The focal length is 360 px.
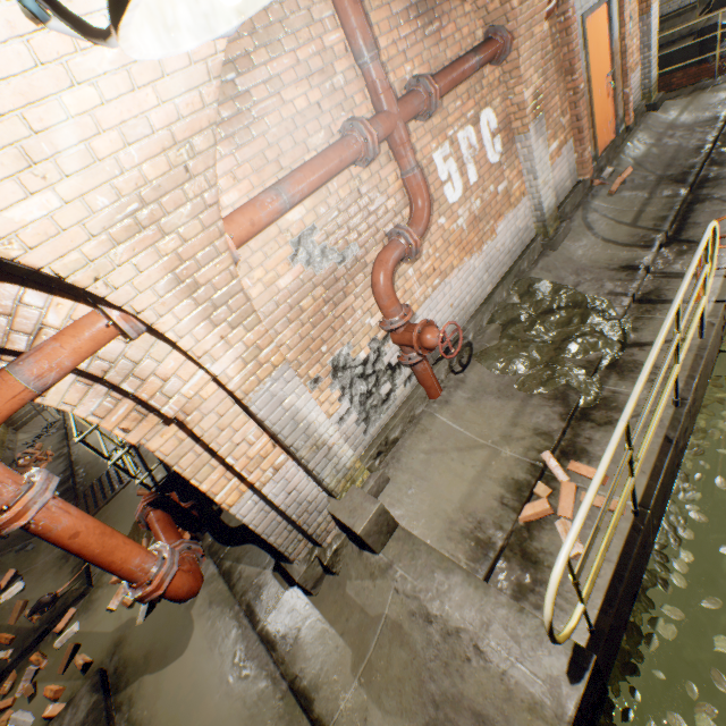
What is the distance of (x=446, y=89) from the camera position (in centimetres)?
371

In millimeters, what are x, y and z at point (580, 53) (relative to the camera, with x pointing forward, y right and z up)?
(5629, 3369, 4793)

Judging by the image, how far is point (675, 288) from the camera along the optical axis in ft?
15.0

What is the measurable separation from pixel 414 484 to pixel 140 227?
3.29m

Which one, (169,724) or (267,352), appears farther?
(169,724)

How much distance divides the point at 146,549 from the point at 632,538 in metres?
3.72

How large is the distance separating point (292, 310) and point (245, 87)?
1.64 meters

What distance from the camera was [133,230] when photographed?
1.93 metres

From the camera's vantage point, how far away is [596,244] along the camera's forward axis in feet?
18.6

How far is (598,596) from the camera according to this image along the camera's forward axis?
9.05ft

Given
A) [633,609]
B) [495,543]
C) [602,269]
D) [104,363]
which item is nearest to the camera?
[104,363]

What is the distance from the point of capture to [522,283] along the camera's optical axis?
5270 mm

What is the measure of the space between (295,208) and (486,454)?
121 inches

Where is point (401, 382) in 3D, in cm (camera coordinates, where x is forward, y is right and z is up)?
(421, 44, -23)

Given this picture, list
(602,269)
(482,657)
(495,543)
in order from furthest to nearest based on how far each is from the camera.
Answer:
(602,269), (495,543), (482,657)

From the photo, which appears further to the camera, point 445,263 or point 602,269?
point 602,269

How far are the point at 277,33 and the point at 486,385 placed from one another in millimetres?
3896

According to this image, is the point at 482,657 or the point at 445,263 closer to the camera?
the point at 482,657

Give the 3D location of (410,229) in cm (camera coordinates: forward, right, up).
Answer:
(360, 47, 132)

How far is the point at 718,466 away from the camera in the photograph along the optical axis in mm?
6195

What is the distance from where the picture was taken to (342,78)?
123 inches

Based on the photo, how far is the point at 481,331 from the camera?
16.3 ft

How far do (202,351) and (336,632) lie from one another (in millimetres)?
2935
